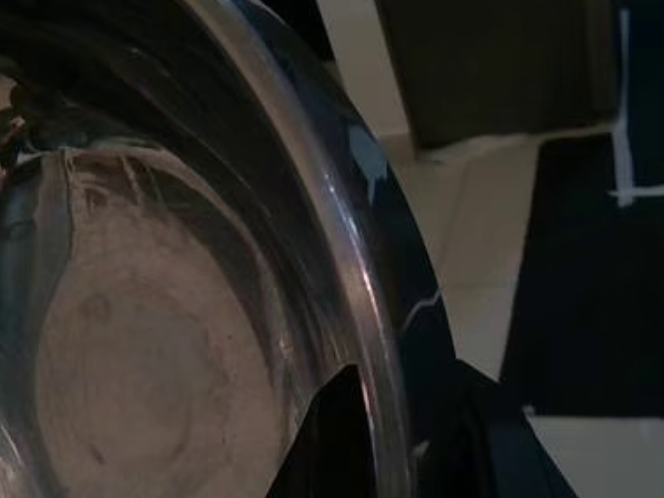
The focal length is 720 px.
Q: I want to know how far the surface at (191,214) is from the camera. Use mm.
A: 121 mm
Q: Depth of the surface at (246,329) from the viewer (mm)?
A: 116 mm
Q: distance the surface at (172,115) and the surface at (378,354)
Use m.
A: 0.063 m
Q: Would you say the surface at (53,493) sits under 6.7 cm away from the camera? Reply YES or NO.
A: NO
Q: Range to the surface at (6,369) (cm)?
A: 14.2 cm
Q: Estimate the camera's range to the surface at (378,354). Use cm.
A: 7.0 cm
